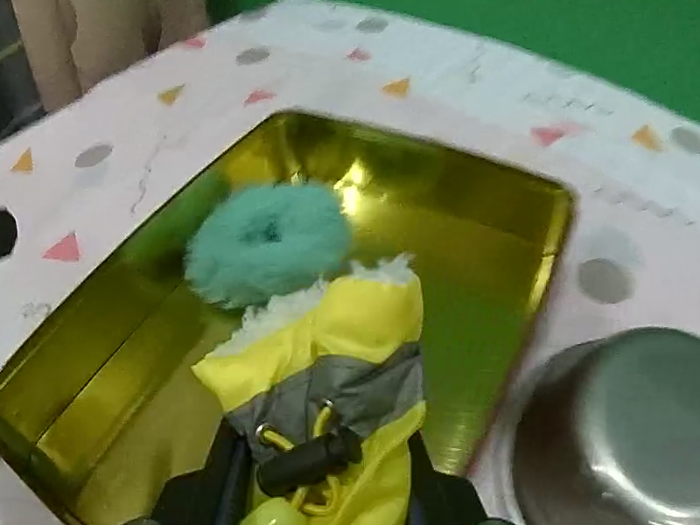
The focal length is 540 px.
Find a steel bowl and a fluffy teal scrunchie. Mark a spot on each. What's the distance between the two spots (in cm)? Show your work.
Steel bowl: at (639, 430), depth ≈ 15.9 cm
Fluffy teal scrunchie: at (269, 241), depth ≈ 26.5 cm
Gap across the image ≈ 15.5 cm
Depth gap = 26.5 - 15.9 = 10.6 cm
Straight-line distance = sqrt(gap across the image^2 + depth gap^2) = sqrt(15.5^2 + 10.6^2) = 18.8 cm
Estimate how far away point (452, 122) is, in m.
0.360
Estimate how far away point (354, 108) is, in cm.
38.1
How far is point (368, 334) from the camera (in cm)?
9.5
